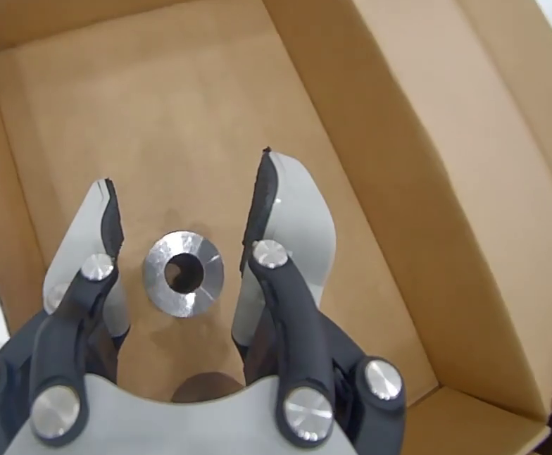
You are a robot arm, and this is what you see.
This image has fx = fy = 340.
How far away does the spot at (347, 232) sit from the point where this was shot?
I'd say 23.9 centimetres.
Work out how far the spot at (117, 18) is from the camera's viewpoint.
I'd say 19.8 centimetres.
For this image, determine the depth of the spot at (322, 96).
Approximately 23.4 centimetres.
